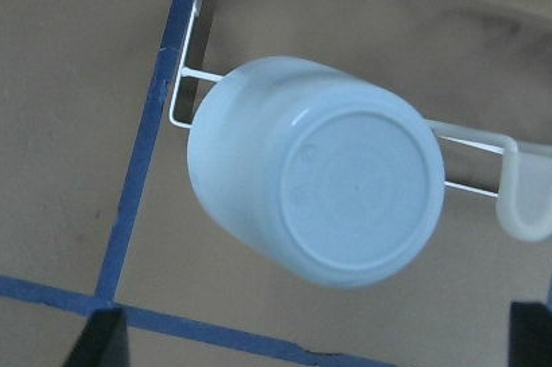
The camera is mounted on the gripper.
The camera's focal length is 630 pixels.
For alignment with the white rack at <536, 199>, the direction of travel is right.
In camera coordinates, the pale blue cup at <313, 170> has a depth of seventeen centimetres.
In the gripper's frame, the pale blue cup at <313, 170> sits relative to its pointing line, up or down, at four centimetres up.
